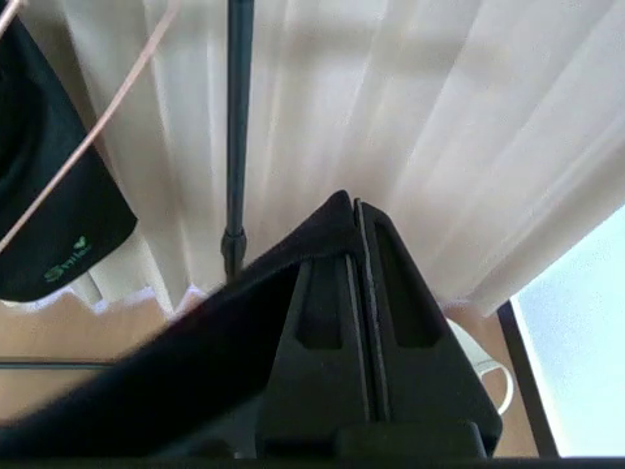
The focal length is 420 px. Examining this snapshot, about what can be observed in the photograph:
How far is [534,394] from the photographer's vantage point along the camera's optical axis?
4.253 feet

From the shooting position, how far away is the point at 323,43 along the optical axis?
644 mm

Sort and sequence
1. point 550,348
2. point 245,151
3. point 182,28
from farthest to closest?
point 550,348
point 182,28
point 245,151

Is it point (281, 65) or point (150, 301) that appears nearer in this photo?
point (281, 65)

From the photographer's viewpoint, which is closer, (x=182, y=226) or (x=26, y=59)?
(x=26, y=59)

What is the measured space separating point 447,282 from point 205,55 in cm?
103.5

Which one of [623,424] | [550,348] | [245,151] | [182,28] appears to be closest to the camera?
[245,151]

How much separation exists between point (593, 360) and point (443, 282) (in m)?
0.457

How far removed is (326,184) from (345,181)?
43mm

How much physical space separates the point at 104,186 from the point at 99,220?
61mm

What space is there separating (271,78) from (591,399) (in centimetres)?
113.7

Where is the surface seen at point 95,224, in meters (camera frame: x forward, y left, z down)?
(0.687, 0.352, -0.015)

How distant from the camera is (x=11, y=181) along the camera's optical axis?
54.8 centimetres

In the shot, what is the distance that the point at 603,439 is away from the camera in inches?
41.09

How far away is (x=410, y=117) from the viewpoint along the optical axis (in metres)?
0.778

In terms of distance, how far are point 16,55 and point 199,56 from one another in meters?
0.253

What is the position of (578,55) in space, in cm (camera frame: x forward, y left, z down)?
(67.1, -43.5, -29.2)

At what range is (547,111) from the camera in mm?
772

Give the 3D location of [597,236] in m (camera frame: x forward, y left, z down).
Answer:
(1.123, -0.777, 0.006)

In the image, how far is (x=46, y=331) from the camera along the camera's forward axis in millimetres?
1246

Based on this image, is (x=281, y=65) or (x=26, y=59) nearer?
(x=26, y=59)

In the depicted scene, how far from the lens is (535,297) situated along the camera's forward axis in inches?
52.57

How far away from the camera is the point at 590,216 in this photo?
104.1 centimetres
